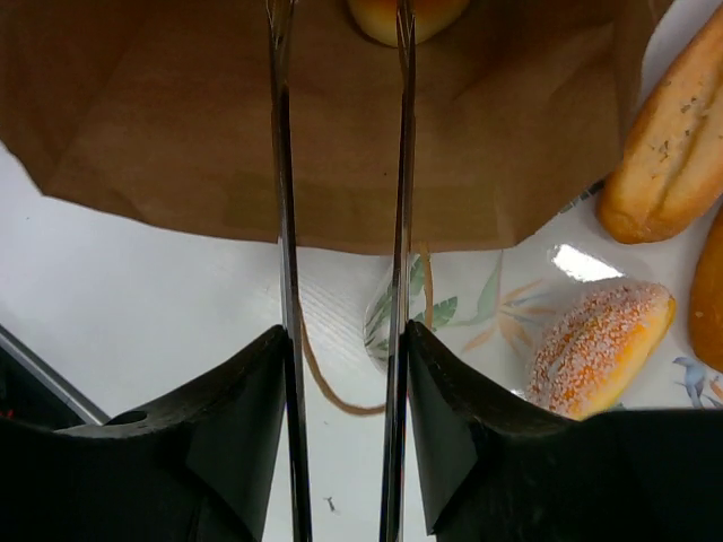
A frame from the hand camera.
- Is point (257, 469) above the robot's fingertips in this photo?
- no
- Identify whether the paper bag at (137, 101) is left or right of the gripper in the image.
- left
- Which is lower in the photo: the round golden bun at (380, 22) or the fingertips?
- the fingertips
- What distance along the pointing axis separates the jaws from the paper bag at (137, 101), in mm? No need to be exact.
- around 151 mm
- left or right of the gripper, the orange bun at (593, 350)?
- right
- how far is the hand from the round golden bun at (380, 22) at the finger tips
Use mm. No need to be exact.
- around 239 mm
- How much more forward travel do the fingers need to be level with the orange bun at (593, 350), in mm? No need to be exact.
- around 44 mm
